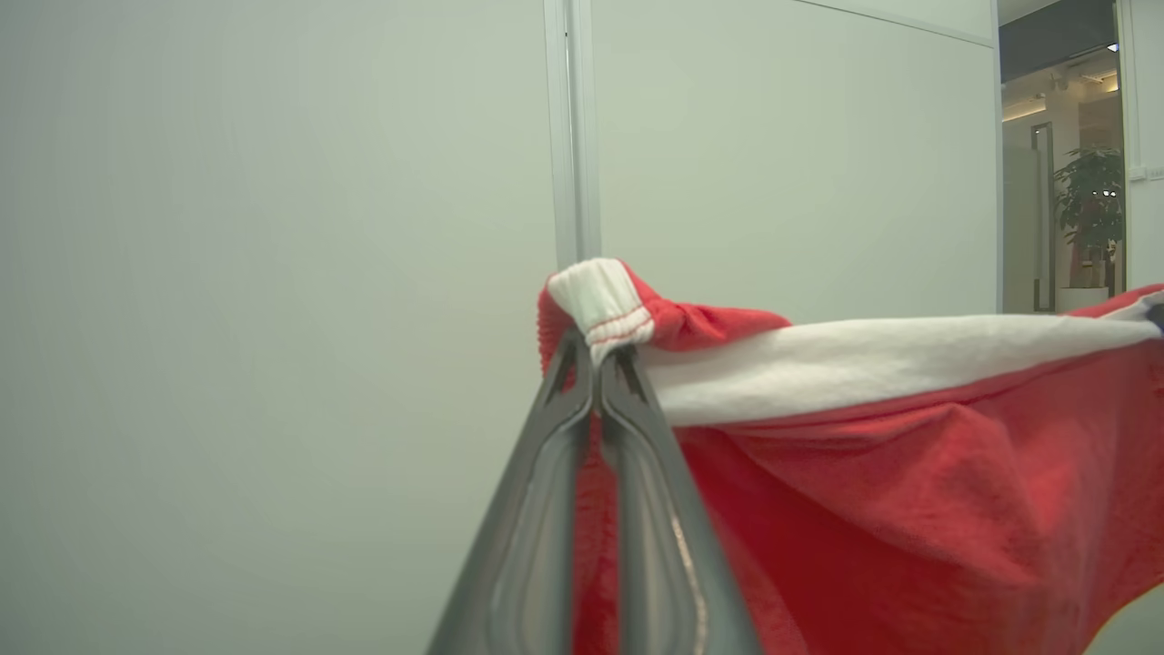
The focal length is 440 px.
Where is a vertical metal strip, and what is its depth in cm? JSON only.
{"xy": [581, 131], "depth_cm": 66.3}
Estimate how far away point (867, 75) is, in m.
0.836
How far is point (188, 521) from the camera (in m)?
0.510
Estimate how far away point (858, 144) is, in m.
0.837
